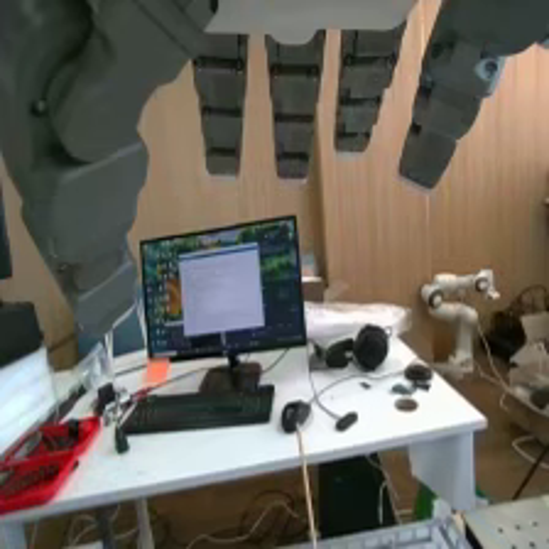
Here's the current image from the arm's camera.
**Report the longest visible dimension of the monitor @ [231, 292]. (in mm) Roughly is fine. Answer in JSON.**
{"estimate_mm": 531}

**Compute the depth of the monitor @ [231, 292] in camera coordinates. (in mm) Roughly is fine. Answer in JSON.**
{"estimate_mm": 1124}

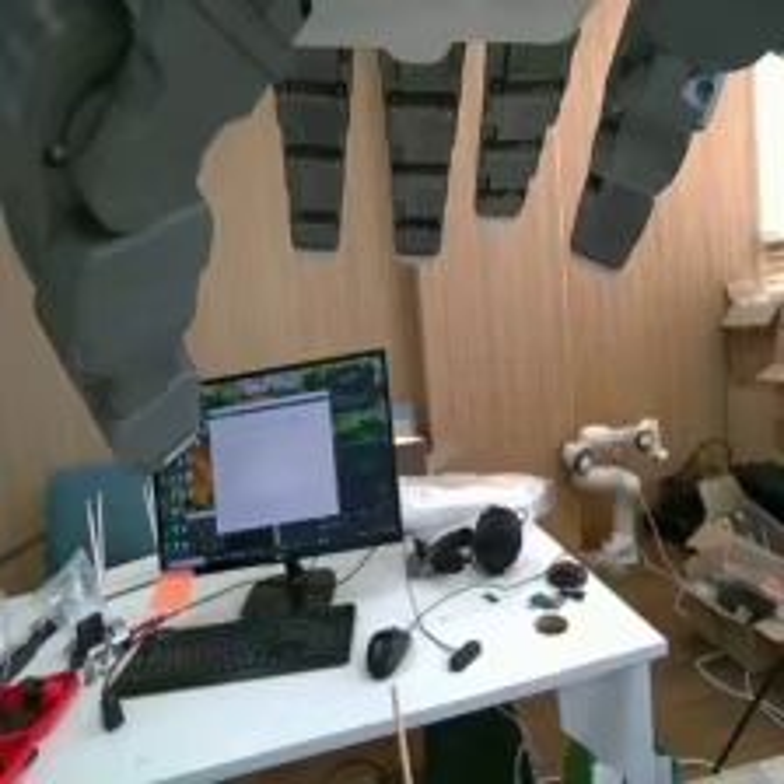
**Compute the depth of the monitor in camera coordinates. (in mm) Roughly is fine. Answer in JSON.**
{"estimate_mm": 1067}

